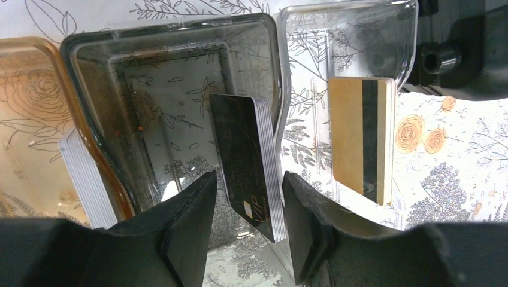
fingertips—the thin tan credit card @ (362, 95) distance? Give it in meters.
Answer: The distance from the fingertips to the thin tan credit card is 0.085 m.
